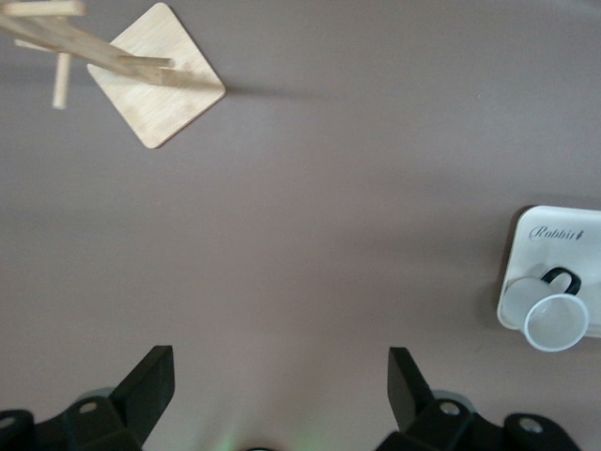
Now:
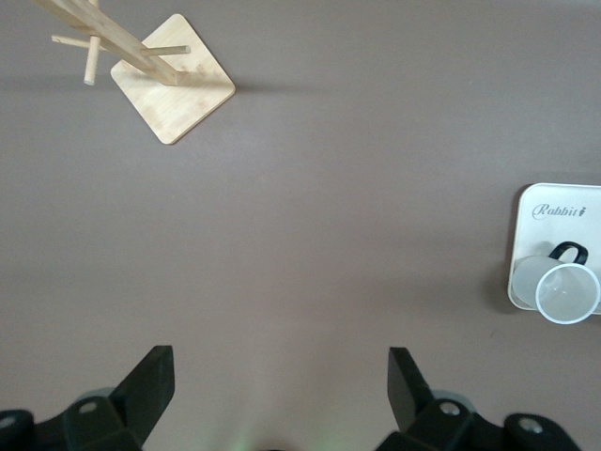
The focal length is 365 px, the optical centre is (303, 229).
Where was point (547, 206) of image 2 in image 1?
[544, 228]
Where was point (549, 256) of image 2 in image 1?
[542, 278]
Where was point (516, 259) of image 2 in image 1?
[508, 279]
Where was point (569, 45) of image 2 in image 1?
[587, 59]
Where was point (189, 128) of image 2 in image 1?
[175, 131]
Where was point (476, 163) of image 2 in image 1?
[477, 181]
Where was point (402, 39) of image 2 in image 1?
[409, 44]
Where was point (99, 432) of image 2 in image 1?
on the gripper
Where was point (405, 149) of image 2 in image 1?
[404, 164]
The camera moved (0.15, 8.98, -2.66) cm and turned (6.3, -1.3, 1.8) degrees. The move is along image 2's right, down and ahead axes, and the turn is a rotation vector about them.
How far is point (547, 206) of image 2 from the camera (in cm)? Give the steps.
In image 1: (544, 228)
Lens distortion: small
With the camera's turn undone = (544, 228) rotated by (-6.3, 1.3, -1.8) degrees = (558, 261)
Disparity in y = 261 − 206 = 55 px
Pixels from centre = 261 − 229 = 32 px
Depth = (focal length × move down − pixels from centre × move ahead) / disparity = (365 × 8.98 − 32 × (-2.66)) / 55 = (3277.7 − (-85.12)) / 55 = 3362.82 / 55 = 61.1 cm
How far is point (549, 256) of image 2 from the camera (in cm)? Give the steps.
In image 1: (542, 278)
Lens distortion: small
With the camera's turn undone = (542, 278) rotated by (-6.3, 1.3, -1.8) degrees = (561, 313)
Disparity in y = 313 − 256 = 57 px
Pixels from centre = 313 − 229 = 84 px
Depth = (focal length × move down − pixels from centre × move ahead) / disparity = (365 × 8.98 − 84 × (-2.66)) / 57 = (3277.7 − (-223.44)) / 57 = 3501.14 / 57 = 61.4 cm
